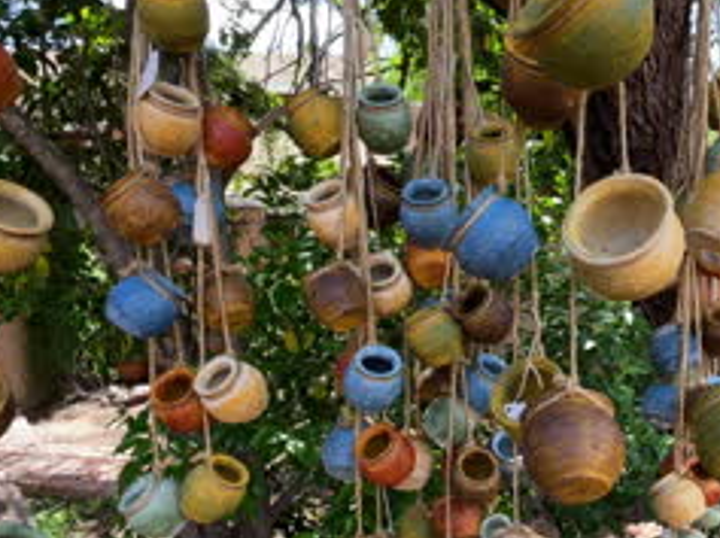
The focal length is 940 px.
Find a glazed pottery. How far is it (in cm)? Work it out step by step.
Location: (624, 238)
Opposite edges: (615, 177), (636, 299)
Apparent size = √((636 − 615)² + (299 − 177)²) = 124 px
Physical size ≈ 11.9 cm
Distance = focal length × physical size ÷ apparent size = 940 × 11.9 ÷ 124 = 90.2 cm
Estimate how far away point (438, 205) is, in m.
1.077
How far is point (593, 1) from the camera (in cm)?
76.3
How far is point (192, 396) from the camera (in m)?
1.235
